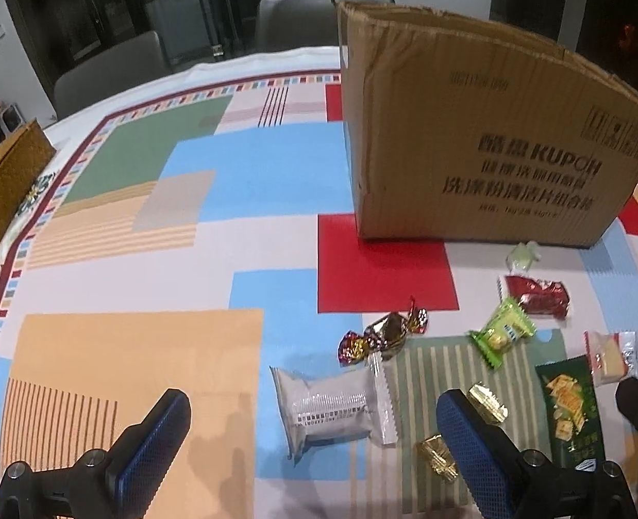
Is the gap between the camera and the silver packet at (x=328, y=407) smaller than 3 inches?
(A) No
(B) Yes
(A)
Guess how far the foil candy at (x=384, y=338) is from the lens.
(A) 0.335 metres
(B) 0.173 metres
(B)
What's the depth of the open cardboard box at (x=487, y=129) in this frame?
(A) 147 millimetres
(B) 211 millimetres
(A)
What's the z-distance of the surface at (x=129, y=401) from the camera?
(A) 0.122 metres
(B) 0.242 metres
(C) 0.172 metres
(C)
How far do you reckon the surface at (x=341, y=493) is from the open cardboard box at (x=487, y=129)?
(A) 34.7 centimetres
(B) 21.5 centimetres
(B)
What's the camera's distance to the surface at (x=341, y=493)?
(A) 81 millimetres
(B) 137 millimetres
(B)
